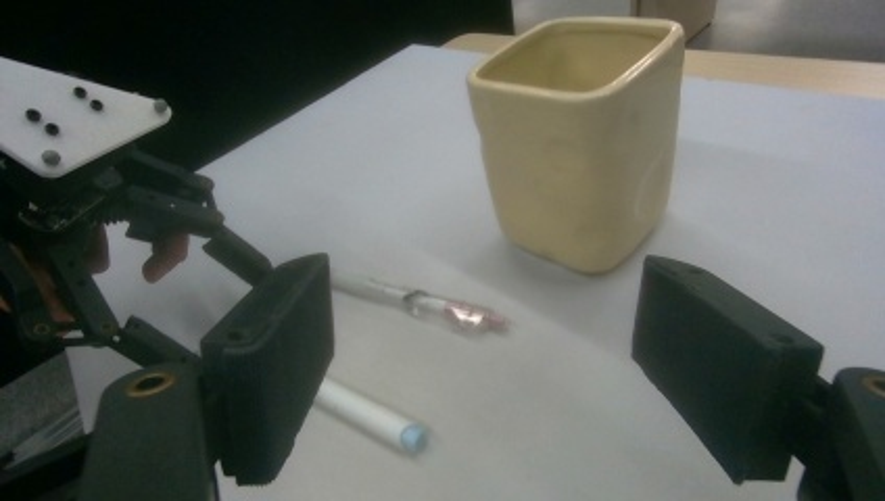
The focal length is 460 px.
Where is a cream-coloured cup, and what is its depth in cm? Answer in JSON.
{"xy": [593, 174], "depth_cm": 20.5}
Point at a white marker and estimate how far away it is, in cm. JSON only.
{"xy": [339, 401], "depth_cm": 23.8}
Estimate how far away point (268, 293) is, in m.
0.081
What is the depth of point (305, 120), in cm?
52.9
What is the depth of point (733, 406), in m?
0.073
